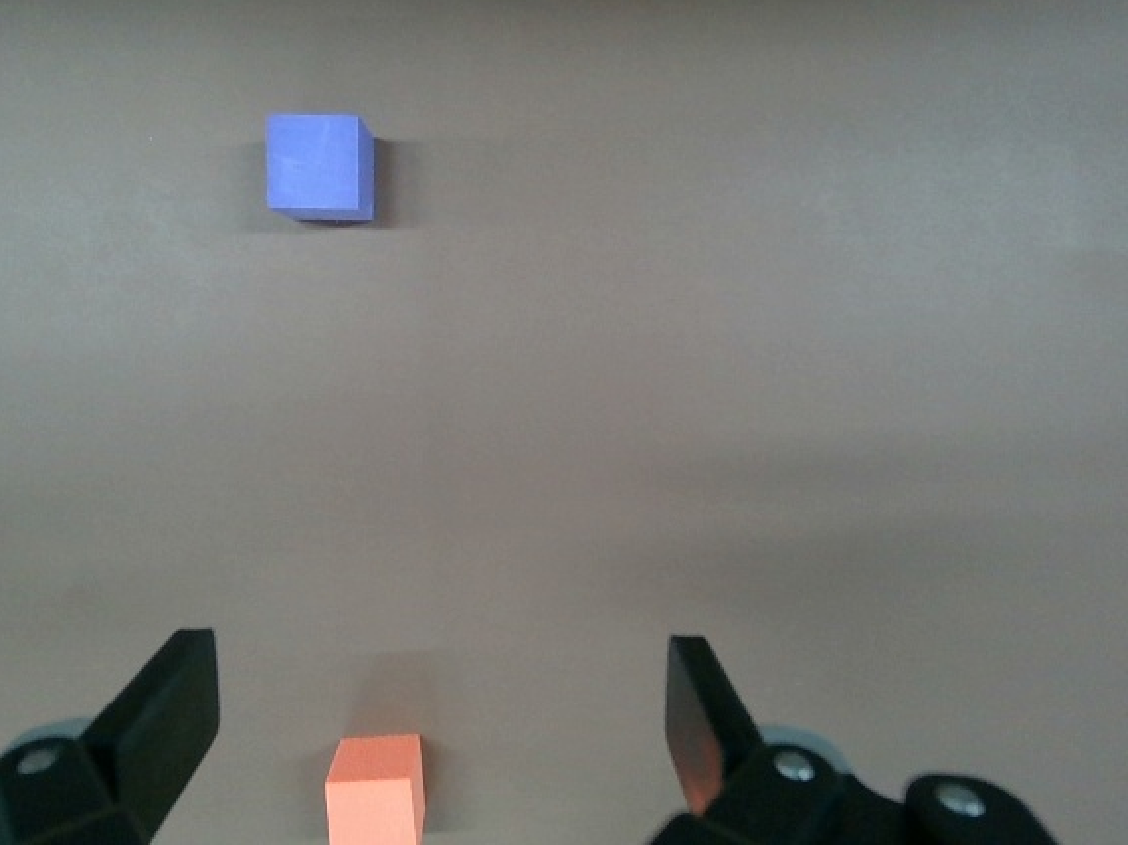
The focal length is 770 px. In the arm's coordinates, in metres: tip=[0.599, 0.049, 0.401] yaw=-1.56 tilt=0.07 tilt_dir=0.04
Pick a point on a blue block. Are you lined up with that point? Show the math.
Blue block: pixel (321, 177)
Where the gripper would land: (481, 428)
Gap right in the image ≈ -0.099 m
Gap up in the image ≈ 0.170 m
Image right, in the arm's axes = (cos(yaw), sin(yaw)) = (cos(-1.56), sin(-1.56)) = (0.011, -1.000)
Image up, in the arm's axes = (-sin(yaw), cos(yaw)) = (1.000, 0.011)
Move = gap right × image right + gap up × image up = -0.099 × (0.011, -1.000) + 0.170 × (1.000, 0.011) = (0.169, 0.101) m
Target = tip + move = (0.599, 0.049) + (0.169, 0.101) = (0.768, 0.150) m
Length of the move = √(0.169² + 0.101²) = 0.197 m
Lined up (within 0.02 m)? 0.197 ≥ 0.02, so no
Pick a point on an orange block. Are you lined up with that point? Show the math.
Orange block: pixel (373, 790)
Where the gripper would land: (481, 428)
Gap right in the image ≈ -0.078 m
Gap up in the image ≈ -0.245 m
Image right, in the arm's axes = (cos(yaw), sin(yaw)) = (cos(-1.56), sin(-1.56)) = (0.011, -1.000)
Image up, in the arm's axes = (-sin(yaw), cos(yaw)) = (1.000, 0.011)
Move = gap right × image right + gap up × image up = -0.078 × (0.011, -1.000) + (-0.245) × (1.000, 0.011) = (-0.246, 0.075) m
Target = tip + move = (0.599, 0.049) + (-0.246, 0.075) = (0.353, 0.124) m
Length of the move = √((-0.246)² + 0.075²) = 0.257 m
Lined up (within 0.02 m)? 0.257 ≥ 0.02, so no
